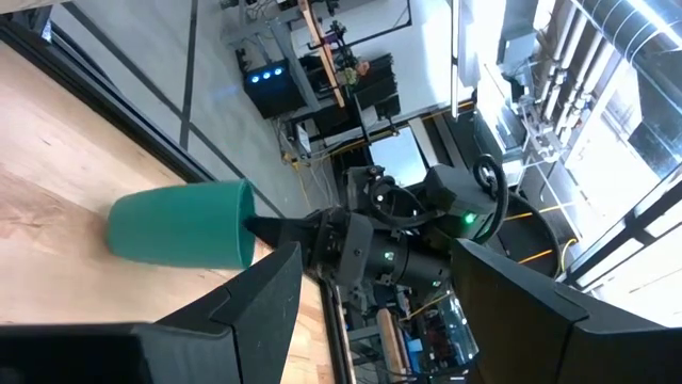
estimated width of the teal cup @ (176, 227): 6.4 centimetres
